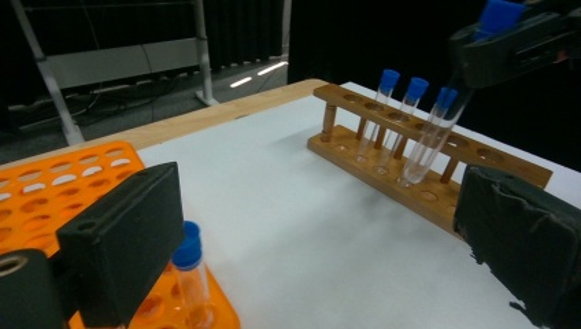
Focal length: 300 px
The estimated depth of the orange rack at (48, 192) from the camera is 9.6 inches.
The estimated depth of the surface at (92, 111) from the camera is 67.3 inches.
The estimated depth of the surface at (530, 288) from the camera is 2.5 inches.
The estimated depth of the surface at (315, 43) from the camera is 54.2 inches.
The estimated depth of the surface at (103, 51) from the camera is 55.5 inches.
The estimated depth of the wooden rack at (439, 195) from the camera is 12.7 inches.
